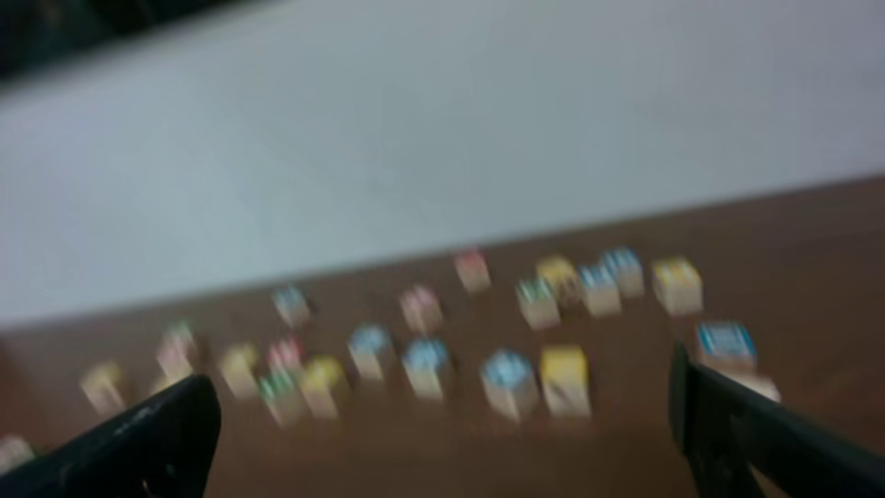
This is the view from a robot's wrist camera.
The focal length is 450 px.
Would moving the gripper 0.23 m in its pointing direction leave it still before the cube @ (598, 278)? Return a boolean.
True

quick check: the block @ (508, 378) left or right of the tool tip
right

Tell me how much farther the gripper must advance to line up with the block @ (508, 378). (in m)
0.197

Left or right: where is the cube @ (598, 278) relative to the jaws?
right

